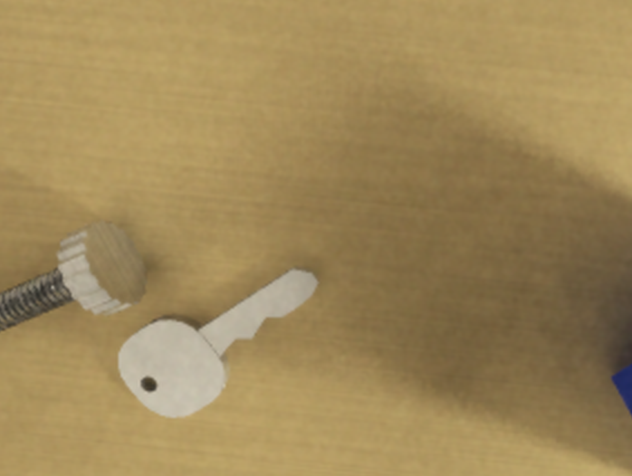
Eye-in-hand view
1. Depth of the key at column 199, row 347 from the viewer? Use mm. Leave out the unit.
149
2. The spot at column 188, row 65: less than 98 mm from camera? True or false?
False
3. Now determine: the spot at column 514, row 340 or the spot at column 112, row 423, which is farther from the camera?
spot at column 112, row 423
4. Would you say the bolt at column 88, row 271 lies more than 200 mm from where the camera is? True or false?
False
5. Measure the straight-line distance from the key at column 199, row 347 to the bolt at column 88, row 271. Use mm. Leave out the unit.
32
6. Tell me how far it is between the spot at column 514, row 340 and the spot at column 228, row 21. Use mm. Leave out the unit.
92
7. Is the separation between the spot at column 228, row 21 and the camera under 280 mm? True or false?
True
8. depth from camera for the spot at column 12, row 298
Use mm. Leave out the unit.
143
